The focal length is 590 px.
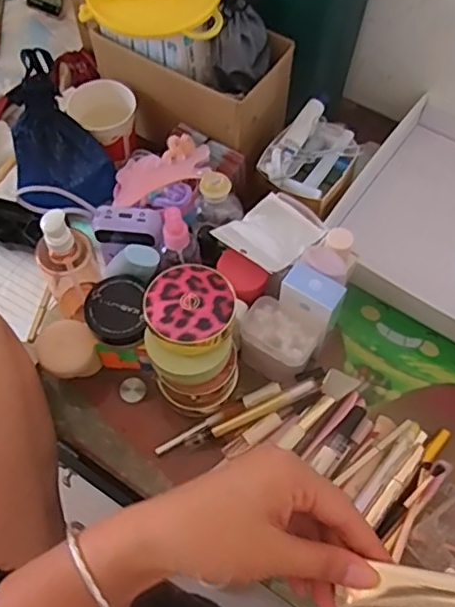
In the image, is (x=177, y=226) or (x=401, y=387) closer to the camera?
(x=177, y=226)

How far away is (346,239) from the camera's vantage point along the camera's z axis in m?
0.529

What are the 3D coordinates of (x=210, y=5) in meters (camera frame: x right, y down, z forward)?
(-0.016, -0.276, 0.552)

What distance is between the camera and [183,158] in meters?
0.587

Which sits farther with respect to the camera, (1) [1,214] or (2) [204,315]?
(1) [1,214]

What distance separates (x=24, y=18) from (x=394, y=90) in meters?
0.523

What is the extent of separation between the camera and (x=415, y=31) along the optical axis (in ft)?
2.077

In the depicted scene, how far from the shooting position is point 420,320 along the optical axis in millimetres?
608

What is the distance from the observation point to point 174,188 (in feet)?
1.903

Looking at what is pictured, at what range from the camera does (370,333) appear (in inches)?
23.62

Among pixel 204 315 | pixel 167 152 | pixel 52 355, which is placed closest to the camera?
pixel 204 315

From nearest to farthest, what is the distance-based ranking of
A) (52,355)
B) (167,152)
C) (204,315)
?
(204,315) < (52,355) < (167,152)

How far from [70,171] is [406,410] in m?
0.410

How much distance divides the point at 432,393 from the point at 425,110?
1.073ft

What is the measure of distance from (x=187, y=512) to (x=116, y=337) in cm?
22.7

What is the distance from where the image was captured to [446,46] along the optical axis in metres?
0.630

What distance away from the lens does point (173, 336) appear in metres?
0.466

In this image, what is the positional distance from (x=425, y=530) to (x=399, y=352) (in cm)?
17.2

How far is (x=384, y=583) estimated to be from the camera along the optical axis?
0.318 metres

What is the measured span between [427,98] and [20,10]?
22.57 inches

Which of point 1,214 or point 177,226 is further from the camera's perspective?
point 1,214

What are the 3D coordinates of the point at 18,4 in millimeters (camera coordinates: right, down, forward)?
(-299, -427, 842)

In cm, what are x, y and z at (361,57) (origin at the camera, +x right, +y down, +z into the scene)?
(15.2, -28.0, 68.5)
